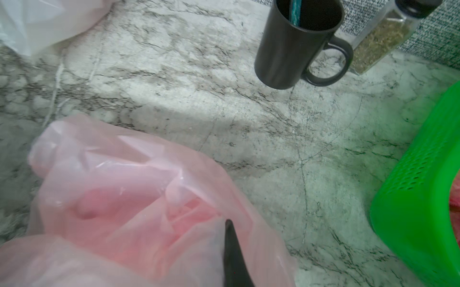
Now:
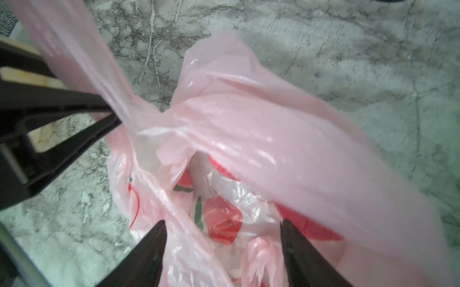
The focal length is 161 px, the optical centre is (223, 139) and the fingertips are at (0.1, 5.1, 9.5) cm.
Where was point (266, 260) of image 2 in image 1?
out of view
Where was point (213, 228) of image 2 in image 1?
out of view
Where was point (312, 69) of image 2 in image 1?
[226, 138]
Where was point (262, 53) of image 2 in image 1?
[183, 121]
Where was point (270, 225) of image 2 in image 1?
out of view
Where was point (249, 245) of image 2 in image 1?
out of view
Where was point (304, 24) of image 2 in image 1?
[219, 98]
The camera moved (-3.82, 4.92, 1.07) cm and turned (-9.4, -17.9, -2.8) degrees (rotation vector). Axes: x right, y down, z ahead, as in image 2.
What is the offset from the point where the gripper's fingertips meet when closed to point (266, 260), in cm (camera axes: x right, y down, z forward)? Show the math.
Match in image 1: out of view, so can't triangulate
Estimated depth ~ 16.2 cm
Right of the camera ~ 4.3 cm
Down from the camera ~ 11.4 cm
From the fingertips = (right, down, depth) - fingertips = (4.3, 11.4, 16.2) - (0.1, 5.1, 9.5) = (4.2, 6.3, 6.7) cm
Between the fingers? no
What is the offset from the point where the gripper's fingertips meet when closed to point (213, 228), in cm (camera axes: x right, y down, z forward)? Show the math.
Match in image 1: out of view, so can't triangulate
Estimated depth ~ 19.2 cm
Right of the camera ~ -1.3 cm
Down from the camera ~ 9.9 cm
From the fingertips = (right, down, depth) - fingertips = (-1.3, 9.9, 19.2) - (0.1, 5.1, 9.5) = (-1.4, 4.8, 9.7) cm
Between the fingers? no
